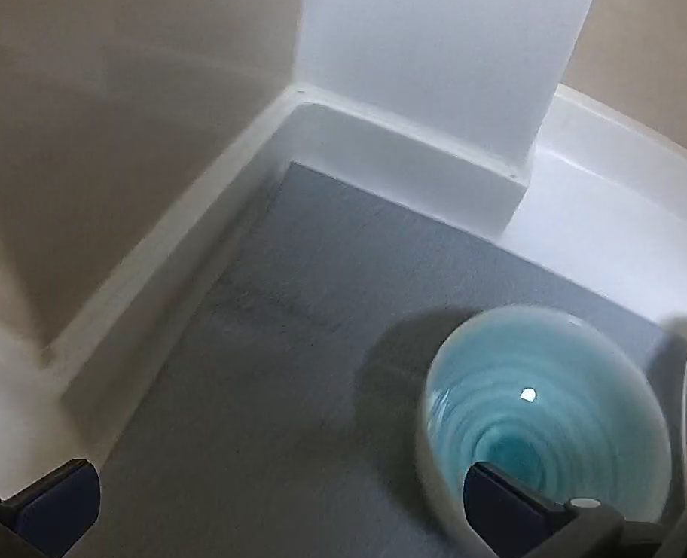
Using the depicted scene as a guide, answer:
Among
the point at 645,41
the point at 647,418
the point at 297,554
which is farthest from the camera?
the point at 645,41

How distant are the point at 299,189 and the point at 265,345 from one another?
0.107 m

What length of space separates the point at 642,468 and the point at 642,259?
0.214 m

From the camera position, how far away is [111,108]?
178mm

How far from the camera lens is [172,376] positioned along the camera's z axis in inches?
9.89

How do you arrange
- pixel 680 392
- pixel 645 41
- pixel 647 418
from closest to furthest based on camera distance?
pixel 647 418
pixel 680 392
pixel 645 41

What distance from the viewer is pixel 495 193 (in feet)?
1.144

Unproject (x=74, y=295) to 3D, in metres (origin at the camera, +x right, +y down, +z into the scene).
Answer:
(-0.105, 0.005, 0.205)

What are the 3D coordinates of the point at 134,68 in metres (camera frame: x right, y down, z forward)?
(-0.071, -0.076, 0.179)

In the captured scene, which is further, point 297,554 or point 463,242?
point 463,242

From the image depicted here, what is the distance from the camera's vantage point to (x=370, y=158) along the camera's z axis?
1.187 ft

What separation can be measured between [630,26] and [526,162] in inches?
6.74

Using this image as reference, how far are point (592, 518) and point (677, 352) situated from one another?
0.978 ft

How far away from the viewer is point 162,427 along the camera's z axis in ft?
0.771

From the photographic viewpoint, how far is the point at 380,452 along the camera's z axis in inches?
9.76

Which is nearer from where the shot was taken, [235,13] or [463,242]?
[235,13]

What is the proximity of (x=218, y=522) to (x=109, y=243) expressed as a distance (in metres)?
0.123

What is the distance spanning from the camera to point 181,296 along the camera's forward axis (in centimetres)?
27.5

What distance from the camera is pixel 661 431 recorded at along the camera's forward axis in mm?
235

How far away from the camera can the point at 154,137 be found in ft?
0.705

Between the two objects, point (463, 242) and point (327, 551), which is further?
point (463, 242)

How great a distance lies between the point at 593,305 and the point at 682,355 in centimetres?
7.6

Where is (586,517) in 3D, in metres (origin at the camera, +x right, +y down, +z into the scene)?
(0.045, 0.041, 0.088)
